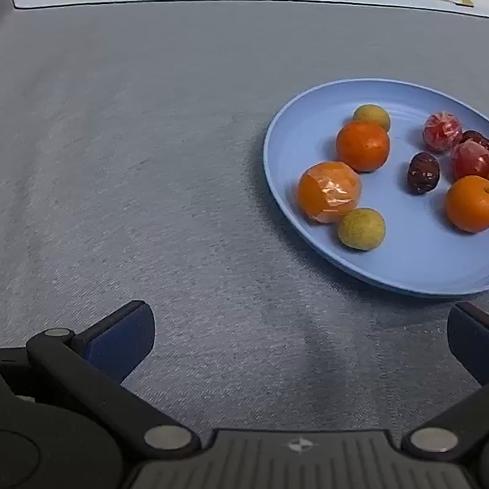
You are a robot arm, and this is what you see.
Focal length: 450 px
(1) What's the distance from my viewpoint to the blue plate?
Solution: about 27.4 cm
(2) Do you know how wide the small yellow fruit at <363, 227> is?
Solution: about 2.7 cm
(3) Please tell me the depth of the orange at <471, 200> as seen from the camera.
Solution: about 27.9 cm
